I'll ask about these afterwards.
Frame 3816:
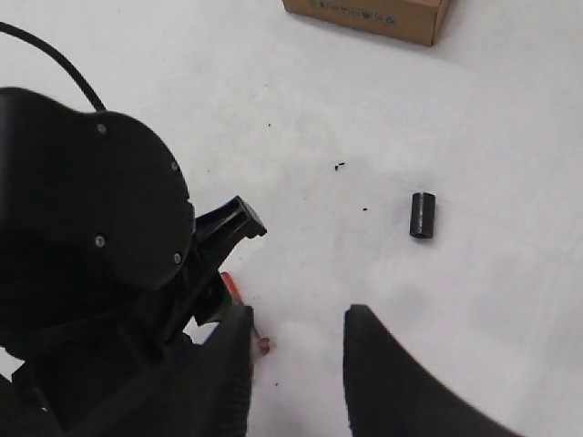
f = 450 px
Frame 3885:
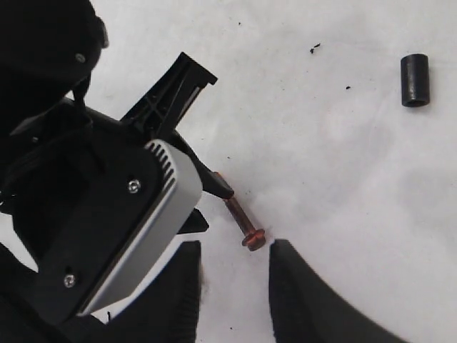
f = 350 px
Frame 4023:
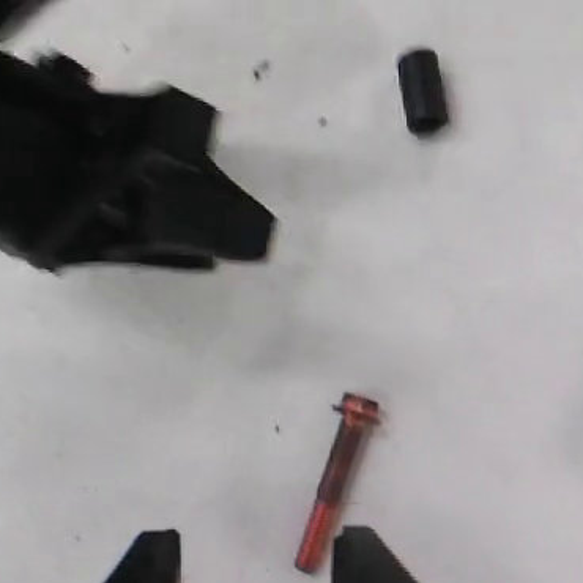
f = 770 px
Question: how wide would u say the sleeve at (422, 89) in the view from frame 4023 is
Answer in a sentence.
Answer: A grasp on the sleeve at (422, 89) in the view from frame 4023 requires a jaw opening of about 17mm.

